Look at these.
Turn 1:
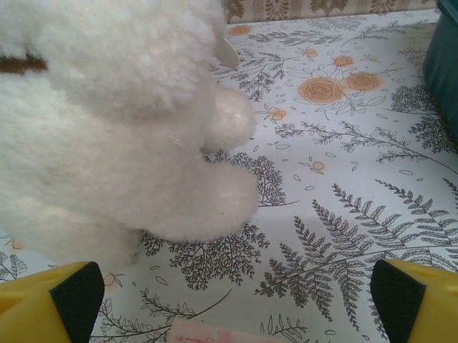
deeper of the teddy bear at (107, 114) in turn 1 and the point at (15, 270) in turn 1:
the point at (15, 270) in turn 1
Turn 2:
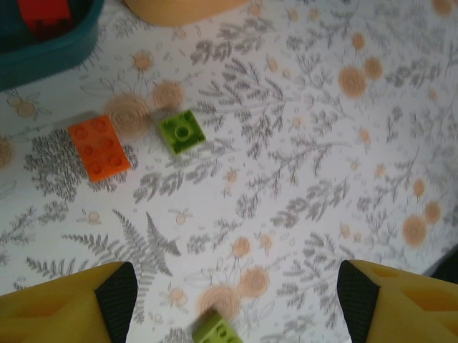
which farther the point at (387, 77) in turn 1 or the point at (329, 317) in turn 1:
the point at (387, 77) in turn 1
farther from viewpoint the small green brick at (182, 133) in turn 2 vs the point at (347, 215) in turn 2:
the point at (347, 215) in turn 2
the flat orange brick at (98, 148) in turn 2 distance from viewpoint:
221 mm
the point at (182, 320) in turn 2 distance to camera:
250 mm
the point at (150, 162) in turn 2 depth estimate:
252 mm
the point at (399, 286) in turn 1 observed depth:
79 mm
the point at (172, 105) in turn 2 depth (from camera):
262 mm
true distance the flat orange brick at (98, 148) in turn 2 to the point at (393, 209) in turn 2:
333 mm
